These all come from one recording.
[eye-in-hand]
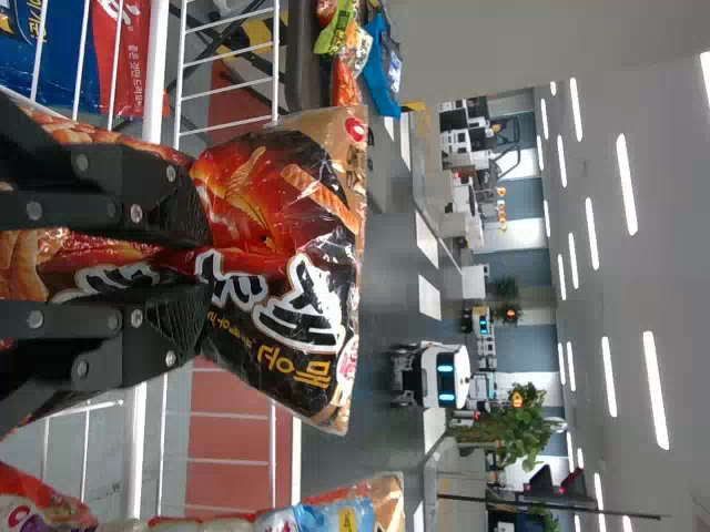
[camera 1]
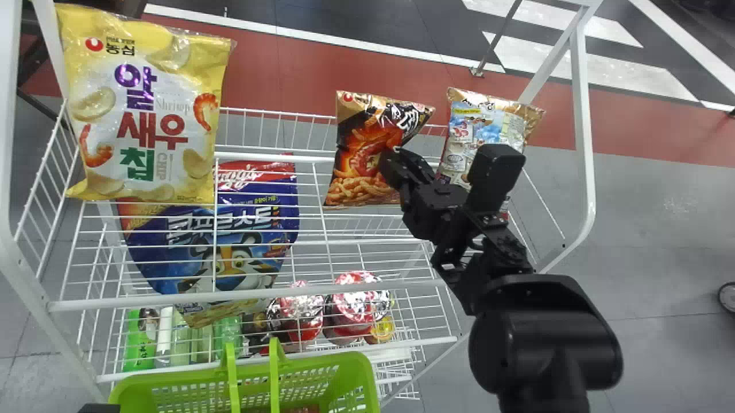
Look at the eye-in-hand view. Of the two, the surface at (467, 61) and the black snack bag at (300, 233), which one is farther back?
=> surface at (467, 61)
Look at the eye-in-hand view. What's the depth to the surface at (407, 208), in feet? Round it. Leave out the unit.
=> 17
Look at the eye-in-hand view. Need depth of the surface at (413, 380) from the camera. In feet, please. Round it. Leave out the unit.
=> 13
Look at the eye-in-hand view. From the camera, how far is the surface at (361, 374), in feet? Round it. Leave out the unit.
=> 12
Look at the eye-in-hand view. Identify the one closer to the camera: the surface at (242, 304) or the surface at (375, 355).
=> surface at (242, 304)
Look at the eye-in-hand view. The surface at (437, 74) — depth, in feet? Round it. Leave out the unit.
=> 7
